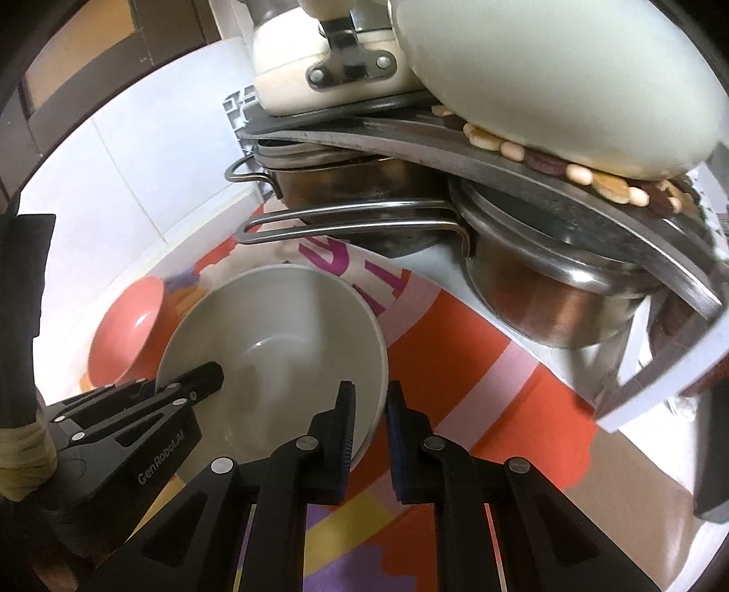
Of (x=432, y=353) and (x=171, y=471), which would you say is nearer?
(x=171, y=471)

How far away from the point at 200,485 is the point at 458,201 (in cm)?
16.8

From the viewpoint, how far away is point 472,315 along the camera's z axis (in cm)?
18.7

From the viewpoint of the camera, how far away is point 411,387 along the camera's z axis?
17.0 centimetres

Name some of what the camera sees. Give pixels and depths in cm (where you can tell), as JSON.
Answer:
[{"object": "cream-coloured pot", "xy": [328, 59]}, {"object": "large pale rounded vessel", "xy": [547, 78]}, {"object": "long wire handle", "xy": [351, 223]}, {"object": "dark metal tray", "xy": [456, 146], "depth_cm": 9.3}, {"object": "beaded trivet", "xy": [570, 169], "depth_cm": 6.8}]

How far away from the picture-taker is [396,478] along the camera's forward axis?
70 millimetres

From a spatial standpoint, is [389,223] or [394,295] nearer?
[389,223]

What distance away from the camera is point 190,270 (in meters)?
0.283

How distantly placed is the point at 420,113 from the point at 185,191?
0.273 meters

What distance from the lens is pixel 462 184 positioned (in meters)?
0.140

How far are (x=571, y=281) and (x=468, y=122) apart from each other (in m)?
0.083

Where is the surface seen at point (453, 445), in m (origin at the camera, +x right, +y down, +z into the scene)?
(0.025, 0.039, 0.073)

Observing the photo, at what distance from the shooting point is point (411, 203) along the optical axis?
0.176 metres

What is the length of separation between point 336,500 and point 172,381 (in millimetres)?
121

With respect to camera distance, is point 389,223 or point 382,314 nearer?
point 389,223

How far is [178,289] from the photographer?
27.0 centimetres

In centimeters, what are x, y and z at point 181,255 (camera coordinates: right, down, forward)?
(-22.4, -6.9, 27.6)

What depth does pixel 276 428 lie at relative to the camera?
149 millimetres
